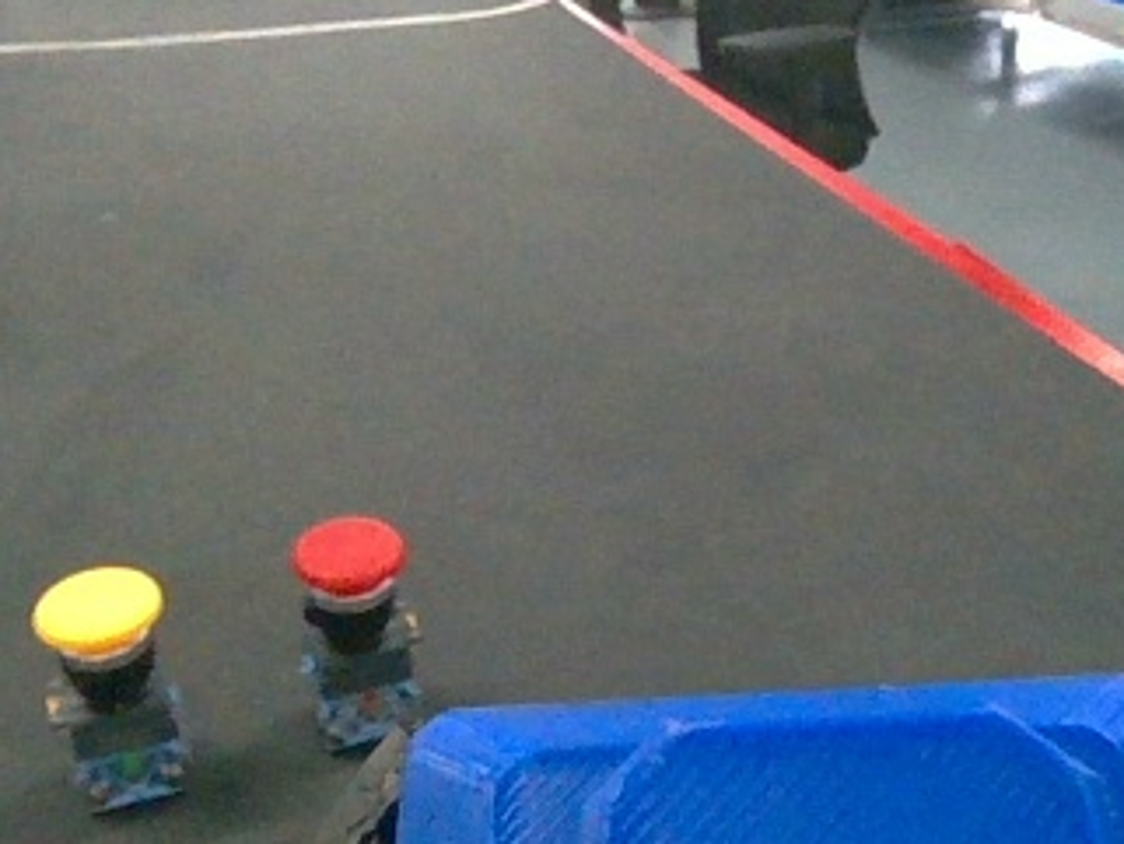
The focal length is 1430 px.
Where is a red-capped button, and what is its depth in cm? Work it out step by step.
Position in the image: (348, 555)
Edges: (292, 556), (404, 556)
Span in the image = 404 − 292 = 112 px
Real span ≈ 3.7 cm
Distance from the camera = focal length × real span / span in the image = 1430 × 3.7 / 112 = 47.2 cm
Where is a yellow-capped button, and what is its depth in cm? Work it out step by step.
Position in the image: (99, 614)
Edges: (33, 614), (159, 614)
Span in the image = 159 − 33 = 126 px
Real span ≈ 3.9 cm
Distance from the camera = focal length × real span / span in the image = 1430 × 3.9 / 126 = 44.3 cm
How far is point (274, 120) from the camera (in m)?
1.147
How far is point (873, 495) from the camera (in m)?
0.672
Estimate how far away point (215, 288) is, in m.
0.866
